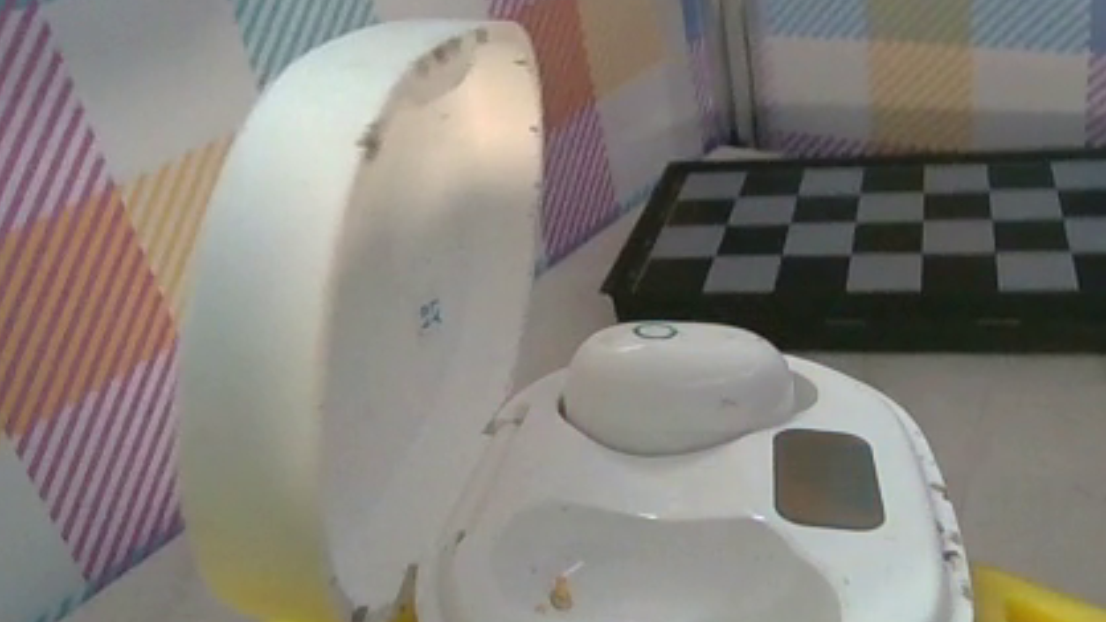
If a spotlight crossed the photo starting at the right edge, would it light the chessboard at (940, 247) after or before lighting the centre? -> before
If the camera pans steadily, which direction, left or right, makes the chessboard at (940, 247) drop out of view soonest? -> left
